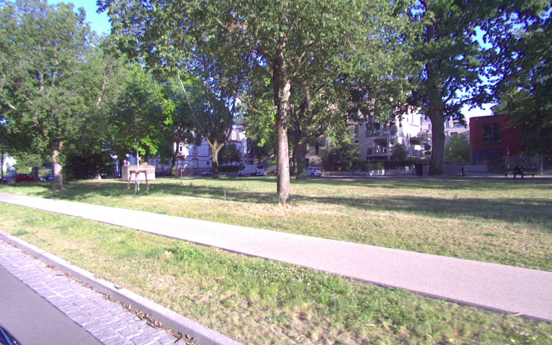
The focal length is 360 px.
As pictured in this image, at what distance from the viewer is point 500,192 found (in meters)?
13.3

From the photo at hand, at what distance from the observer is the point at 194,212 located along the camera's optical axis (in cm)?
1065

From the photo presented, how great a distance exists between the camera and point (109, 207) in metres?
13.6

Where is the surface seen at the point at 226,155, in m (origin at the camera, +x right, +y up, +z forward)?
(-10.36, 3.61, 75.12)

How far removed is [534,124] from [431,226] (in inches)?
1893

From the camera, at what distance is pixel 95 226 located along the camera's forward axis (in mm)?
9209

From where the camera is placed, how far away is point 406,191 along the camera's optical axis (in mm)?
15284

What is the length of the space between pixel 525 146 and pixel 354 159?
23759 mm

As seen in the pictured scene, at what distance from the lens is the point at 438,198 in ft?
39.9

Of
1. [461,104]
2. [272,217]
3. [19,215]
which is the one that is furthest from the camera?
[461,104]

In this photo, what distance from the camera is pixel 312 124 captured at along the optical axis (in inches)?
523

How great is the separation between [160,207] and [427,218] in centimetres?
867

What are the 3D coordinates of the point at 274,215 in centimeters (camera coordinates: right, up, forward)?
(-3, -107, 924)

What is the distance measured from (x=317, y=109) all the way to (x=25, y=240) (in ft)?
27.4

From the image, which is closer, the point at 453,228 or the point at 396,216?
the point at 453,228

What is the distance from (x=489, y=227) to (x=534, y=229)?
67 centimetres

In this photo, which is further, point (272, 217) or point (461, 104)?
point (461, 104)

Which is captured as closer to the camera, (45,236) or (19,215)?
(45,236)

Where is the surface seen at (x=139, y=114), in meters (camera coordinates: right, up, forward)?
(-6.65, 2.75, 17.58)

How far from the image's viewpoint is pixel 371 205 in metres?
10.5

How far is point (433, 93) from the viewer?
63.1 feet

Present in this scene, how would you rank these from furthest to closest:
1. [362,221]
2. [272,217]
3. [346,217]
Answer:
[272,217] → [346,217] → [362,221]

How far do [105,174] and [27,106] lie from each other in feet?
97.4
